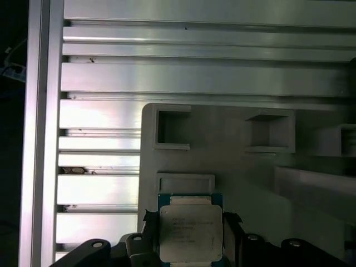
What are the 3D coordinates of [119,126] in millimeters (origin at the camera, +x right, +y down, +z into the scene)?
(-61, -11, 234)

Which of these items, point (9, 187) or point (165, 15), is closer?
point (165, 15)

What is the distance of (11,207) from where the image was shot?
1.021 metres

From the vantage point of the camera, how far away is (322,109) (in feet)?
0.793

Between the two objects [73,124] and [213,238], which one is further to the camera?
[73,124]

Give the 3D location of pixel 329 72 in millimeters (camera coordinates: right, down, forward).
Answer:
(170, -72, 244)

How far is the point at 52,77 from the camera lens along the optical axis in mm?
235

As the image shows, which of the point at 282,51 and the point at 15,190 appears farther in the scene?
the point at 15,190

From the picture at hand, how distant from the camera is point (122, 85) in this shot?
0.236 m

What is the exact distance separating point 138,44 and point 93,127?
0.103m

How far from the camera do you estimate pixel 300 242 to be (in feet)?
0.346

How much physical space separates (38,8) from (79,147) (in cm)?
15.7

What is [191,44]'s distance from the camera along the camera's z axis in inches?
9.51

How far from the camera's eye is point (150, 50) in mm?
240

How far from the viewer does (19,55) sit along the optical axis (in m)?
1.041

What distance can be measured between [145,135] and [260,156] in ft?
0.400

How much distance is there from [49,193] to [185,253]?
0.530ft
